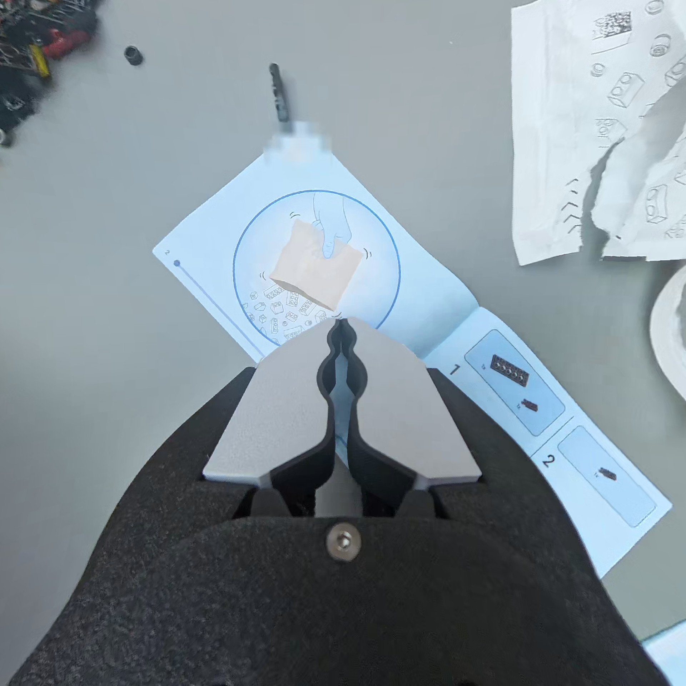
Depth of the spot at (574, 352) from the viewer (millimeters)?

146 mm

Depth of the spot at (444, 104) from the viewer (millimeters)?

152 mm

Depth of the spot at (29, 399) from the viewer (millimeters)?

143 mm

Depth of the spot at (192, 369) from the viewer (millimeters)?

145 mm

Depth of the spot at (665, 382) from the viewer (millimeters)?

145 mm

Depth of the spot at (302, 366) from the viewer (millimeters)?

95 mm

